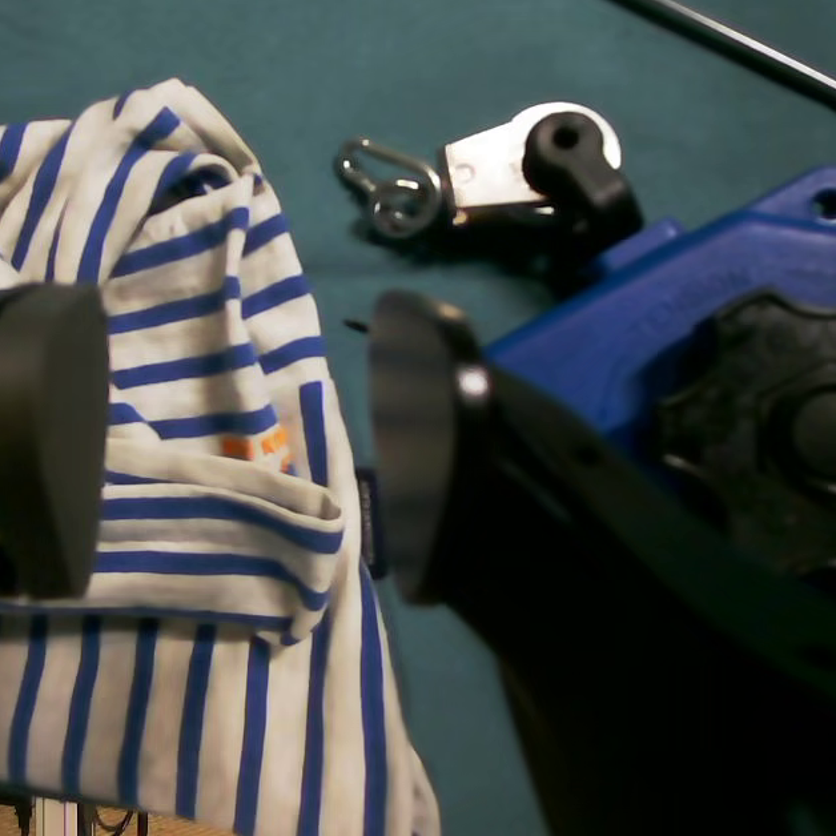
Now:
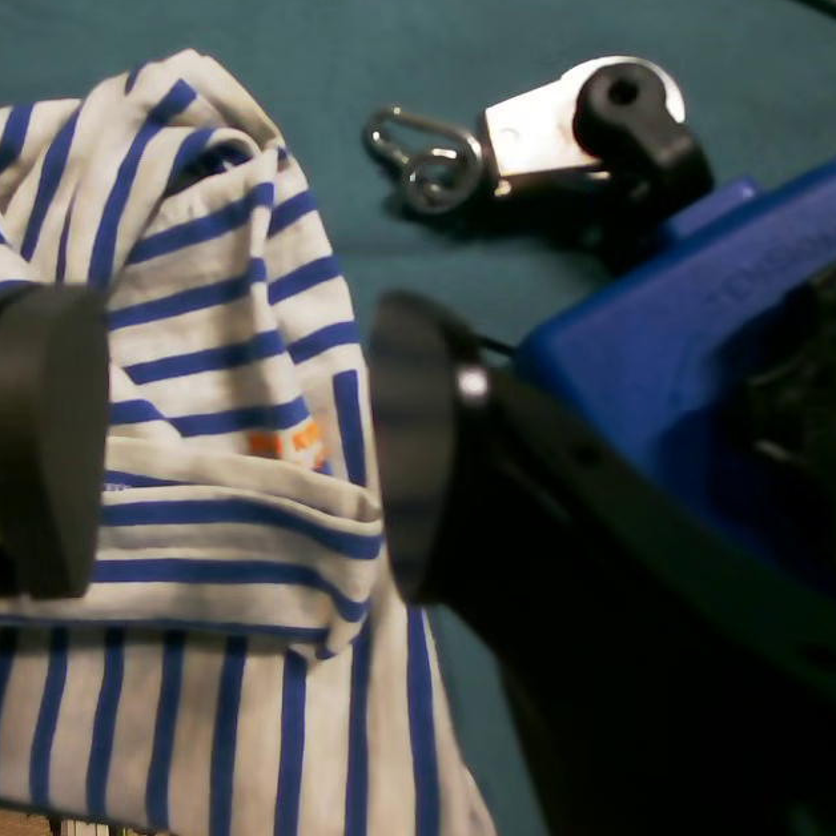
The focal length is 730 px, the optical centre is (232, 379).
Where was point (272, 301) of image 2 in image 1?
[245, 316]
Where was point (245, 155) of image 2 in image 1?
[224, 179]
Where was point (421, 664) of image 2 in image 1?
[373, 651]
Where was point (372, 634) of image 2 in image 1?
[330, 622]
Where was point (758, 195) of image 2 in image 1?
[679, 235]
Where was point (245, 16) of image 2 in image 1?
[228, 48]
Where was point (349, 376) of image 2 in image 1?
[314, 386]
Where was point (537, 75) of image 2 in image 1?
[491, 116]
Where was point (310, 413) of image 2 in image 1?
[278, 420]
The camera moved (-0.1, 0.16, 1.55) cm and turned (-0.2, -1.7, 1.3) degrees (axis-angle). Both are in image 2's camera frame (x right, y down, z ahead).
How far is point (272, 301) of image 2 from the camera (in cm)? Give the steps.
Same point in image 1: (245, 316)
Lens distortion: small
Corrected for the turn = (245, 316) rotated by (0.2, 1.7, -1.3) degrees = (265, 313)
Parallax in y = 313 - 301 = 12 px
Pixels from centre = 313 - 379 = -66 px
Depth = (focal length × move down - pixels from centre × move ahead) / parallax = (730 × 0.16 - (-66) × 1.55) / 12 = (116.8 - (-102.3)) / 12 = 219.1 / 12 = 18.3 cm
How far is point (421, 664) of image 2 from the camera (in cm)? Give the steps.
Same point in image 1: (373, 651)
Lens distortion: small
Corrected for the turn = (373, 651) rotated by (0.2, 1.7, -1.3) degrees = (402, 646)
Parallax in x = 402 - 421 = -19 px
Pixels from centre = 402 - 232 = 170 px
Depth = (focal length × move right - pixels from centre × move ahead) / parallax = (730 × (-0.1) - 170 × 1.55) / (-19) = (-73 - 263.5) / (-19) = -336.5 / (-19) = 17.7 cm
